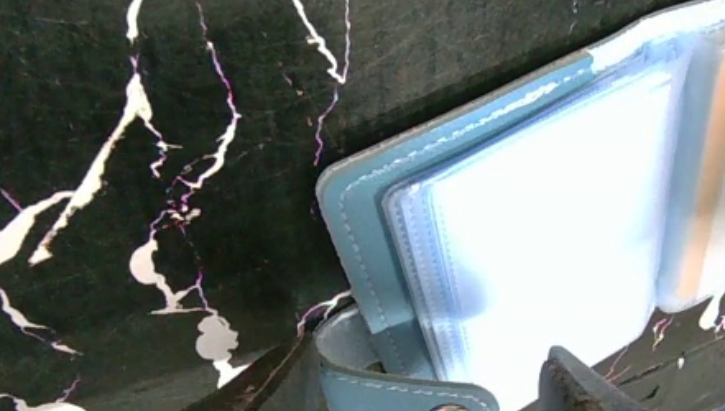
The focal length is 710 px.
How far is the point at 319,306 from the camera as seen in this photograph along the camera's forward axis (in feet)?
0.51

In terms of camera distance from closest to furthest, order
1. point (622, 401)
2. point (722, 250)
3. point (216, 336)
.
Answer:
point (622, 401)
point (216, 336)
point (722, 250)

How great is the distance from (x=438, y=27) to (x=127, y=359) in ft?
0.28

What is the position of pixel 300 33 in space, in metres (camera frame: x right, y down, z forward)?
(-0.009, -0.026, 0.114)

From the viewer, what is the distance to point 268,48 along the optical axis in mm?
114

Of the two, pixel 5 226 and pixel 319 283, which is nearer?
pixel 5 226

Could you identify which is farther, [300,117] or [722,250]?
[722,250]

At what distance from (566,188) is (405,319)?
0.145 feet

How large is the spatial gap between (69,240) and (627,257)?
12.5cm

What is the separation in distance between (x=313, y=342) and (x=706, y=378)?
0.21 m

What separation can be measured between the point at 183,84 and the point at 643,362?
19.5cm

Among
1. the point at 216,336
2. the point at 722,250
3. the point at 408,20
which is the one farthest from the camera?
the point at 722,250

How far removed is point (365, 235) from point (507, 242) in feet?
0.11

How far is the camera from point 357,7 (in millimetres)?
115

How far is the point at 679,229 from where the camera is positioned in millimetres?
173

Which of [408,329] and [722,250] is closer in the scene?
[408,329]

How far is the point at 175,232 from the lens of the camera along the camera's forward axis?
128 millimetres

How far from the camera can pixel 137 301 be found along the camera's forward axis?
13.4 cm

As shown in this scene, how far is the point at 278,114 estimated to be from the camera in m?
0.12

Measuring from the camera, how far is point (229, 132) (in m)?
0.12

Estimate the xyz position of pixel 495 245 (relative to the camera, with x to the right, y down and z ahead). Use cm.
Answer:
(2.8, 0.8, 14.7)

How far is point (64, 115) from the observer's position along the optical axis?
108 millimetres

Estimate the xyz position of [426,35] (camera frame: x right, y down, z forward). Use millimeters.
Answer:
(11, -29, 123)
